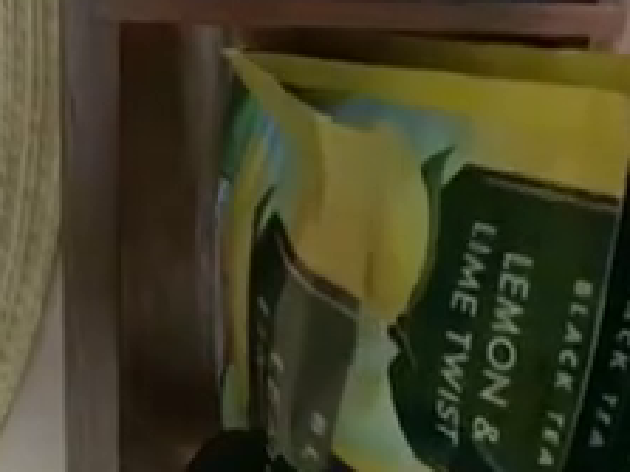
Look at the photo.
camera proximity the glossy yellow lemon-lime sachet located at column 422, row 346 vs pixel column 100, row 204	glossy yellow lemon-lime sachet located at column 422, row 346
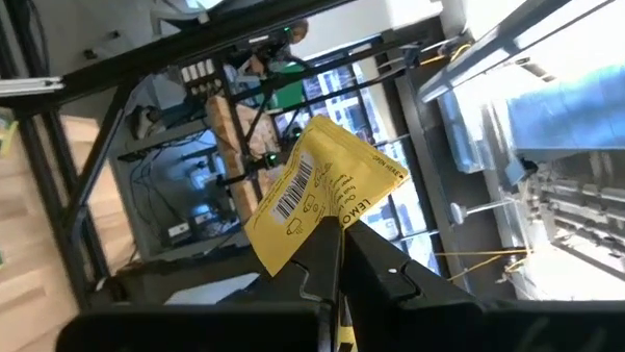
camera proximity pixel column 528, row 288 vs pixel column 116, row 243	pixel column 116, row 243
